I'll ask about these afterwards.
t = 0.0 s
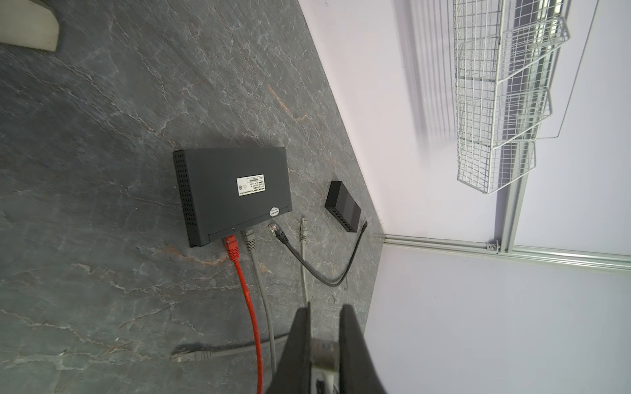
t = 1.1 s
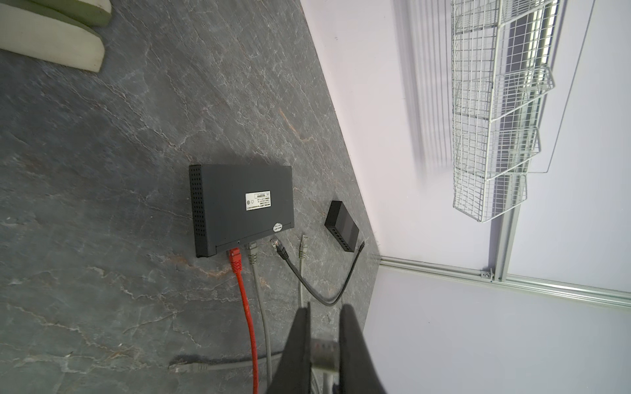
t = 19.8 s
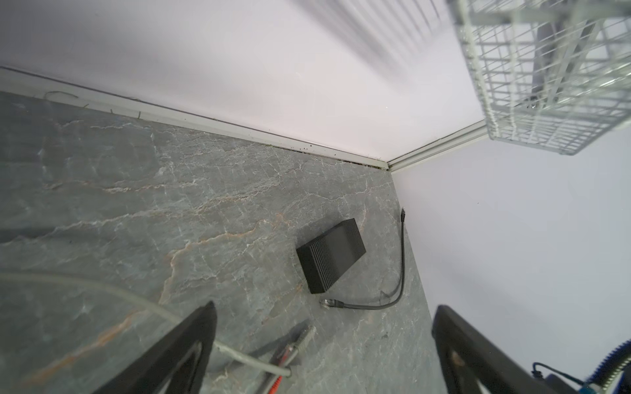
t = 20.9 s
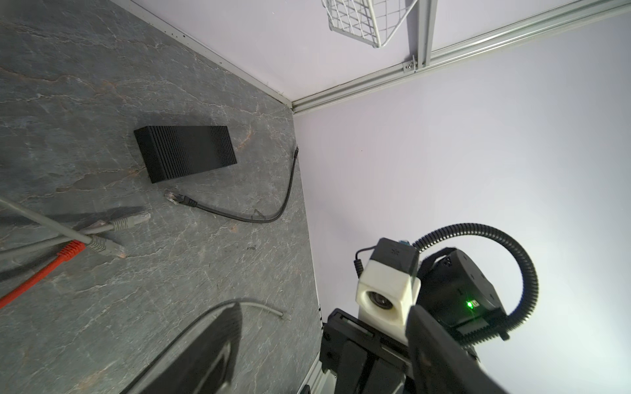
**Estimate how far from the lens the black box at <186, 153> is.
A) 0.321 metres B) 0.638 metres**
A) 0.321 metres

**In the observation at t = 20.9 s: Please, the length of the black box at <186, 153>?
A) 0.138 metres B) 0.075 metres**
A) 0.138 metres

